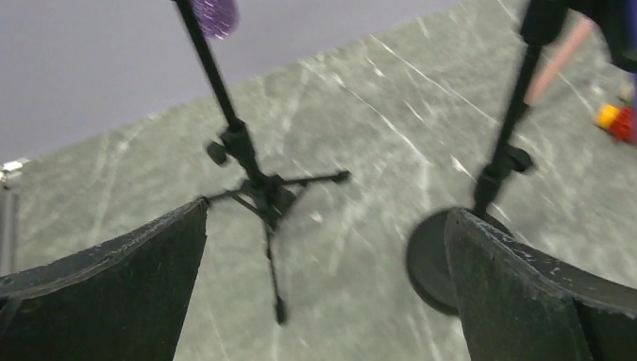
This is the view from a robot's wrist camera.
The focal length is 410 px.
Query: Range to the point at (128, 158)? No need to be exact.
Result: 0.55 m
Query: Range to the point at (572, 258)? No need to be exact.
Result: 0.39 m
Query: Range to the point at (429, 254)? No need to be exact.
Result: 0.40 m
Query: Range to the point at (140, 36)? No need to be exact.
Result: 0.52 m
